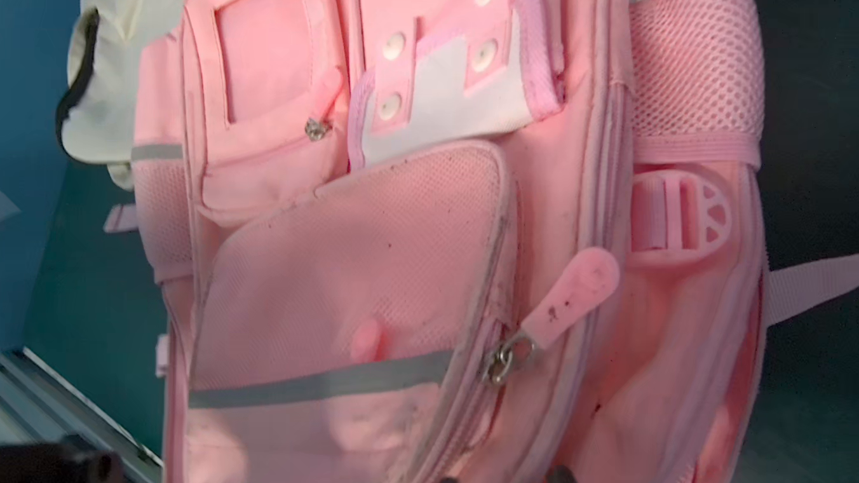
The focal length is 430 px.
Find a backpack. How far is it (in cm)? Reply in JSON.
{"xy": [448, 121], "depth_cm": 17.6}
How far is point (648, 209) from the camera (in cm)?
15.1
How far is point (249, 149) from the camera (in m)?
0.25
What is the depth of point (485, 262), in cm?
13.7
